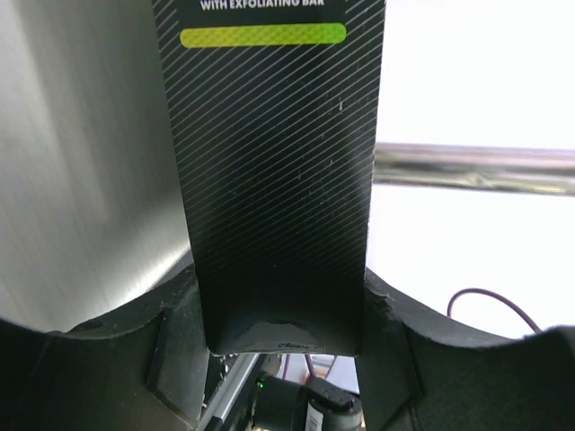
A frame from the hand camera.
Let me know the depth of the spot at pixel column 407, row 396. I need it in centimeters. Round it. 7 centimeters.
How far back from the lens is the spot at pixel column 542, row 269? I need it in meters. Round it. 0.57 meters.
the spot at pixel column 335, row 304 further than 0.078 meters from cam Yes.
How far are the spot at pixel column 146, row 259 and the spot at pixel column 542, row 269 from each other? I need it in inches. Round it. 25 inches.
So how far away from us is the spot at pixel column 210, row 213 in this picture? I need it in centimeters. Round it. 10 centimeters.
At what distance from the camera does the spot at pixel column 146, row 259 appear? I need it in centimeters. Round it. 14 centimeters.
